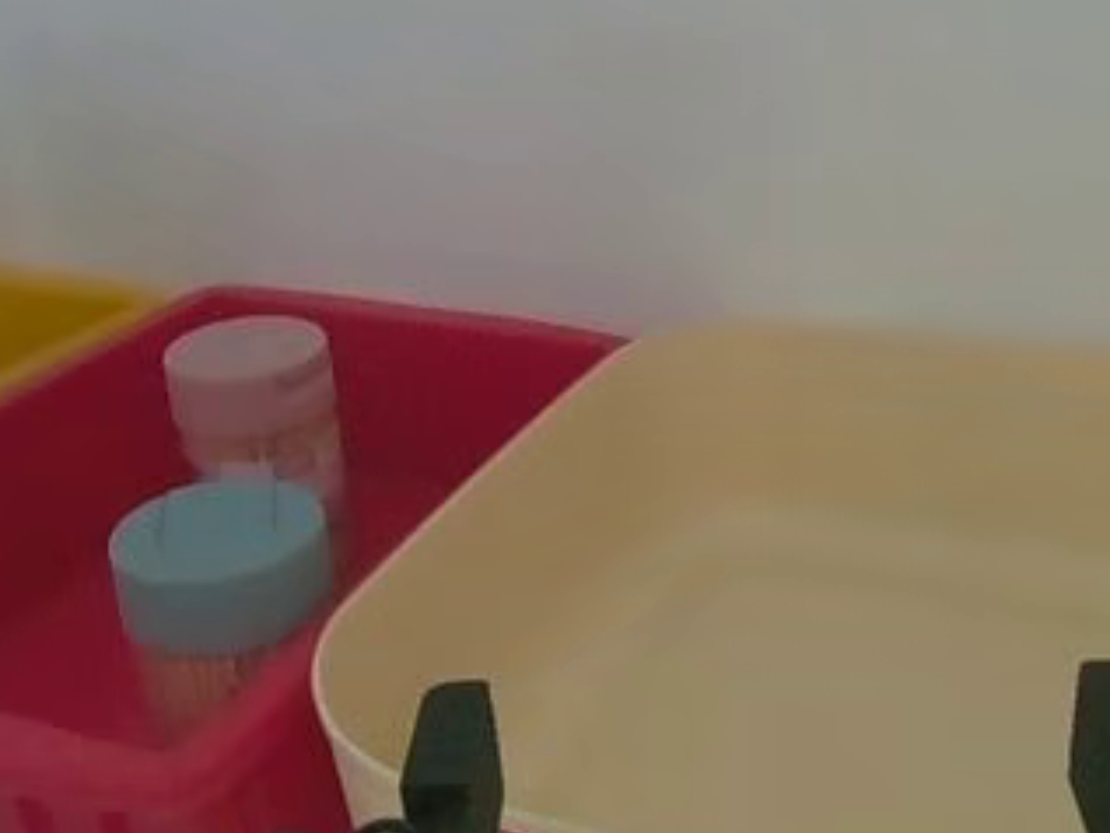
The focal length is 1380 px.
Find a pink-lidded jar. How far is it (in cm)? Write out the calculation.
Location: (253, 376)
Endpoints: (181, 430), (338, 410)
Size in pixels = sqrt((338 - 181)**2 + (430 - 410)**2) = 158 px
Physical size ~ 4.6 cm
Distance = focal length * physical size / size in pixels = 1380 * 4.6 / 158 = 40.2 cm
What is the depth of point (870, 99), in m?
0.422
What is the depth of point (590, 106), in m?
0.456
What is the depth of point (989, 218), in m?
0.426
